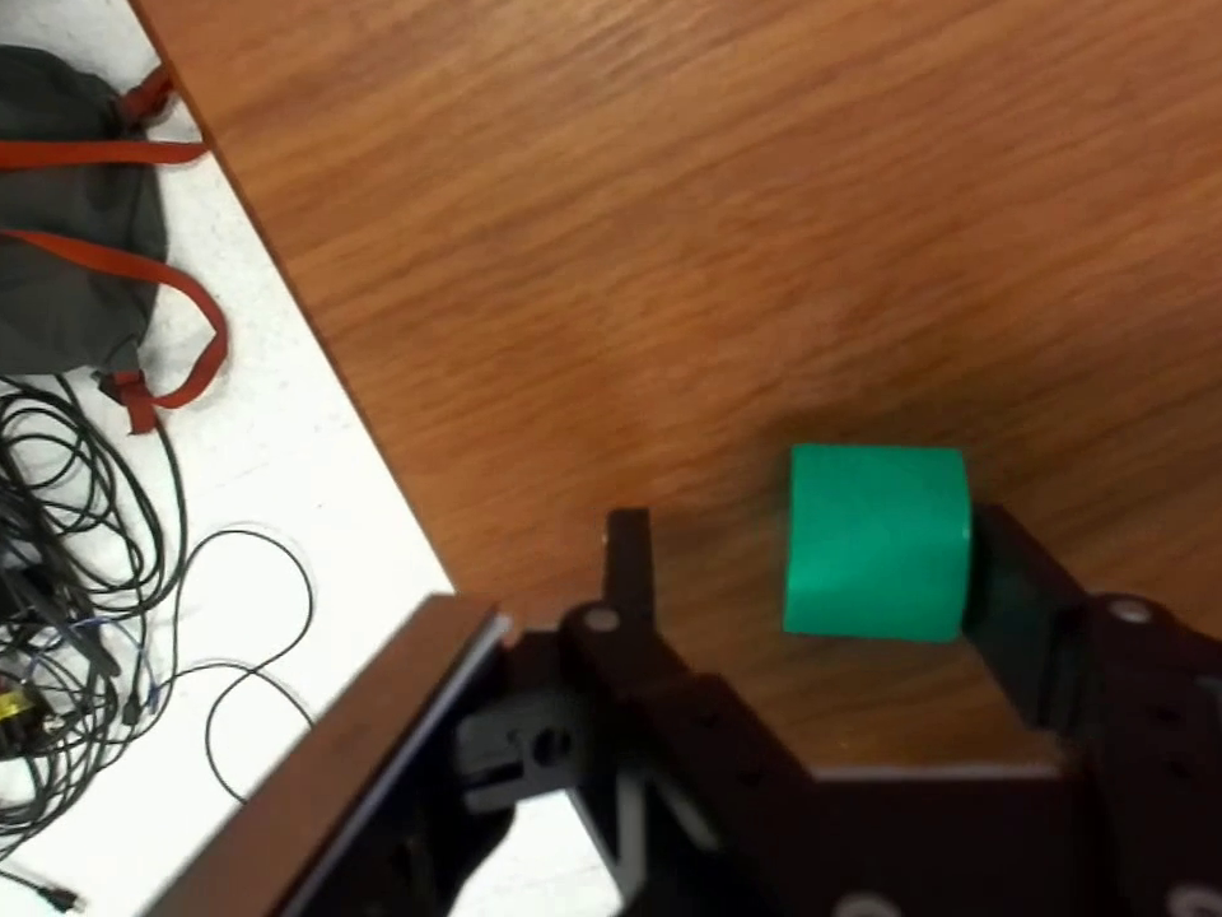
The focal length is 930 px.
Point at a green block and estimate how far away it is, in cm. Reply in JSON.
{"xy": [880, 549], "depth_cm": 15.2}
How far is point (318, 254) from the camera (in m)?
0.171
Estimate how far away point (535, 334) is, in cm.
17.0
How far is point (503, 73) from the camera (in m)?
0.158
